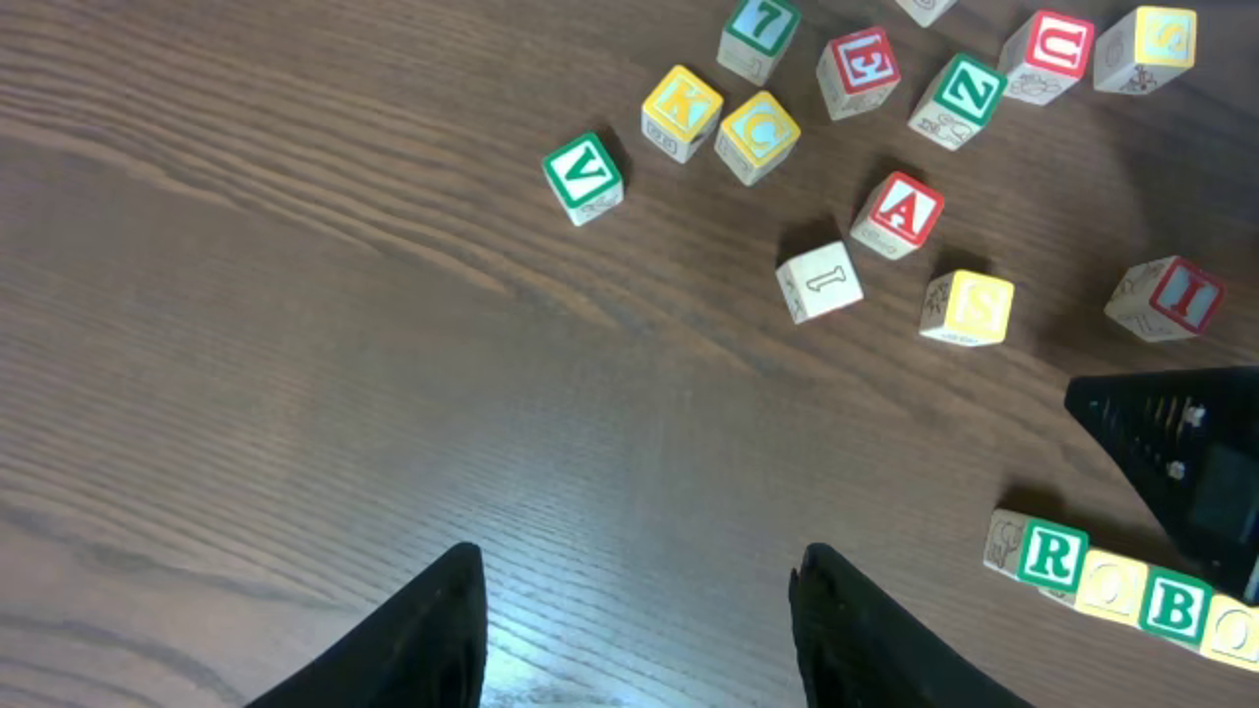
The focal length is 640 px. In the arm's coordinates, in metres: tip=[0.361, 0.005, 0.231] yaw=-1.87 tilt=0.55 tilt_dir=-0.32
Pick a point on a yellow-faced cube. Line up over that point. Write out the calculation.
Yellow-faced cube: pixel (683, 101)
Where the gripper would land: (625, 464)
Offset right in the picture ≈ 0.027 m
Offset up in the picture ≈ 0.180 m
Picture right, in the arm's axes = (cos(yaw), sin(yaw)) = (cos(-1.87), sin(-1.87)) = (-0.295, -0.956)
Picture up, in the arm's axes = (-sin(yaw), cos(yaw)) = (0.956, -0.295)
Move = offset right × picture right + offset up × picture up = 0.027 × (-0.295, -0.956) + 0.180 × (0.956, -0.295) = (0.164, -0.079) m
Goal = tip + move = (0.361, 0.005) + (0.164, -0.079) = (0.525, -0.074) m
Length of the move = √(0.164² + (-0.079)²) = 0.182 m
Lined up before the move (within 0.02 m)? 0.182 ≥ 0.02, so no
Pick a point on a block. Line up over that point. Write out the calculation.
Block: pixel (1165, 301)
Where the gripper would land: (625, 464)
Offset right in the picture ≈ 0.261 m
Offset up in the picture ≈ 0.081 m
Picture right, in the arm's axes = (cos(yaw), sin(yaw)) = (cos(-1.87), sin(-1.87)) = (-0.295, -0.956)
Picture up, in the arm's axes = (-sin(yaw), cos(yaw)) = (0.956, -0.295)
Move = offset right × picture right + offset up × picture up = 0.261 × (-0.295, -0.956) + 0.081 × (0.956, -0.295) = (0.000, -0.273) m
Goal = tip + move = (0.361, 0.005) + (0.000, -0.273) = (0.361, -0.268) m
Length of the move = √(0.000² + (-0.273)²) = 0.273 m
Lined up before the move (within 0.02 m)? 0.273 ≥ 0.02, so no
